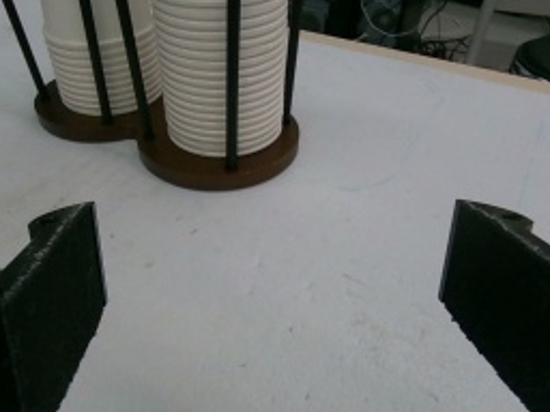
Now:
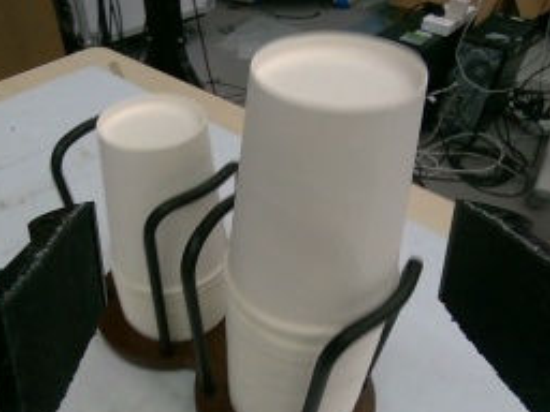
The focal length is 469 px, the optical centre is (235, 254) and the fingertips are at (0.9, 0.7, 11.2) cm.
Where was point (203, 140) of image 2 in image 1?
out of view
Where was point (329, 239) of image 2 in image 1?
out of view
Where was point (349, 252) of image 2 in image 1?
out of view
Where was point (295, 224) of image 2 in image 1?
out of view
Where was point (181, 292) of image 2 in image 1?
[120, 44]
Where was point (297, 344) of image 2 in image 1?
out of view
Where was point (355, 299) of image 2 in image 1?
out of view
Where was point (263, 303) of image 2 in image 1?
out of view
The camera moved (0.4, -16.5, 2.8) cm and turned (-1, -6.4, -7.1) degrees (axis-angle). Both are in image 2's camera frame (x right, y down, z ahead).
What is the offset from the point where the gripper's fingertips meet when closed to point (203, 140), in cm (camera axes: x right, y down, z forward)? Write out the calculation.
In image 1: out of view, so can't triangulate
Depth by eye ≈ 22.9 cm
Right of the camera = (x - centre x) * depth / focal length = (203 - 235) * 22.9 / 469 = -1.6 cm
Down from the camera = (y - centre y) * depth / focal length = (140 - 254) * 22.9 / 469 = -5.6 cm
Offset = (right, down, depth) - fingertips = (-1.6, -5.6, 22.9) - (0.9, 0.7, 11.2) = (-2.5, -6.3, 11.7) cm
Between the fingers? no
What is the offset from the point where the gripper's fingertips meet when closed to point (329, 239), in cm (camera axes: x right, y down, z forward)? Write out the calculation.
In image 1: out of view, so can't triangulate
Depth by eye ≈ 15.4 cm
Right of the camera = (x - centre x) * depth / focal length = (329 - 235) * 15.4 / 469 = 3.1 cm
Down from the camera = (y - centre y) * depth / focal length = (239 - 254) * 15.4 / 469 = -0.5 cm
Offset = (right, down, depth) - fingertips = (3.1, -0.5, 15.4) - (0.9, 0.7, 11.2) = (2.2, -1.2, 4.2) cm
Between the fingers? no
